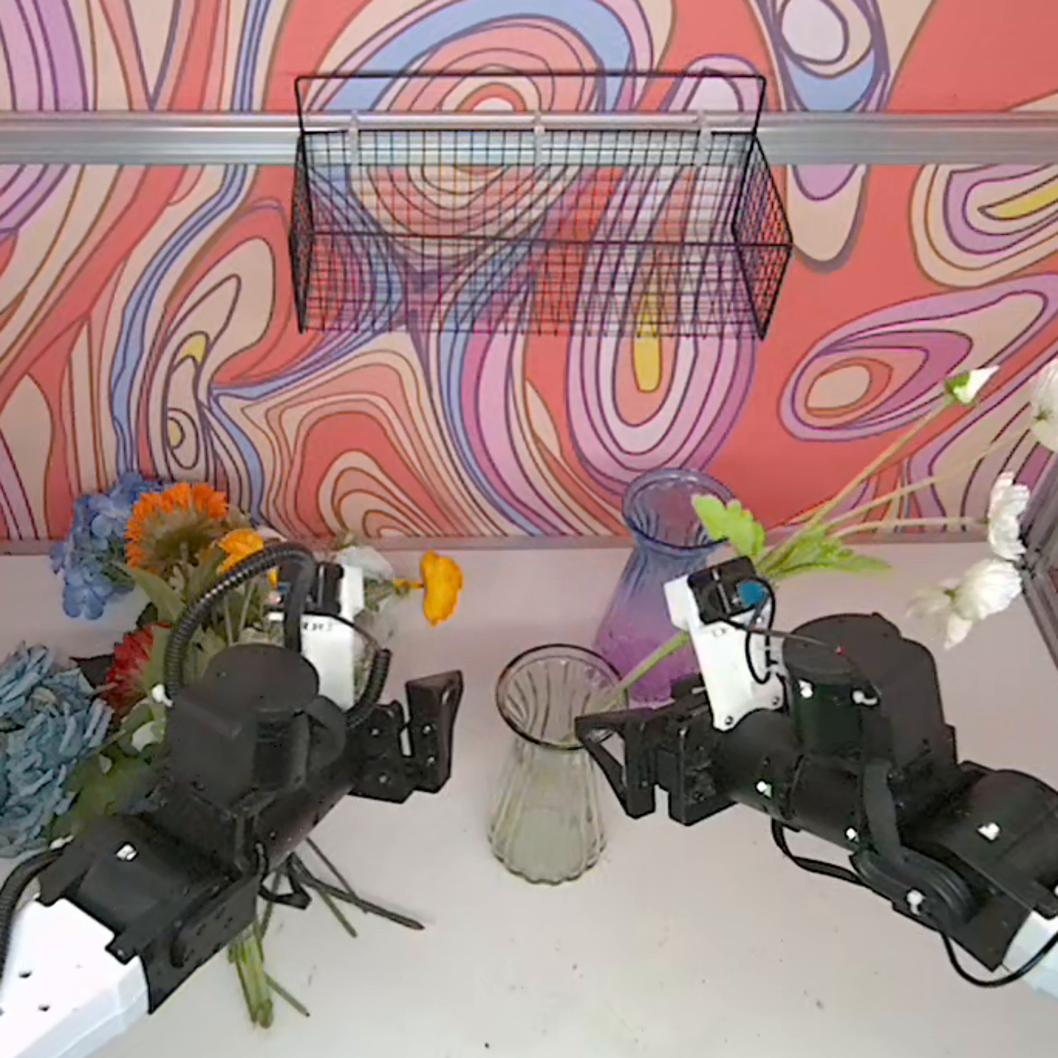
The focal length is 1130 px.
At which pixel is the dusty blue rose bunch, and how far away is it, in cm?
(28, 730), 90.9 cm
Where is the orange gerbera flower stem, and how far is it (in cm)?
(164, 525), 99.5 cm
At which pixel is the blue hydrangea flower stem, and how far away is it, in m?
(88, 557), 1.126 m
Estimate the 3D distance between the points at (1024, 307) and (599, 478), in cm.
43.7
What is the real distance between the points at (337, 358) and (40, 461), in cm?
34.4
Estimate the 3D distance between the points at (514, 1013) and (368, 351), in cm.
63.0
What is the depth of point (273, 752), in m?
0.555
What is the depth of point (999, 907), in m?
0.510
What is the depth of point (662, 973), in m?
0.931
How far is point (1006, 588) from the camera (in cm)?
66.5
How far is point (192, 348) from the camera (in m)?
1.100
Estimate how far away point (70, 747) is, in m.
0.886
